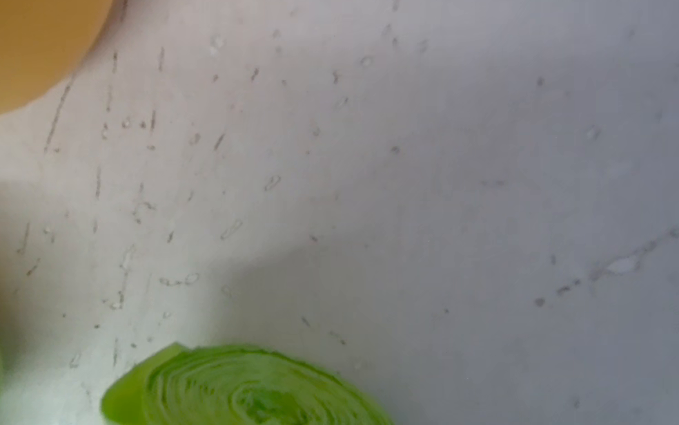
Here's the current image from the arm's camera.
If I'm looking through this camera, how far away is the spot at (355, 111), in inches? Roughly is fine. about 4 in
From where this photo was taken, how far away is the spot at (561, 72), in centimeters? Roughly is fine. about 10 cm
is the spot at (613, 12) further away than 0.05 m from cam yep
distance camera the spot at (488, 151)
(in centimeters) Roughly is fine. about 11 cm
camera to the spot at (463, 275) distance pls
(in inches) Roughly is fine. about 4 in
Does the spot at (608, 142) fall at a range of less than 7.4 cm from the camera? nope
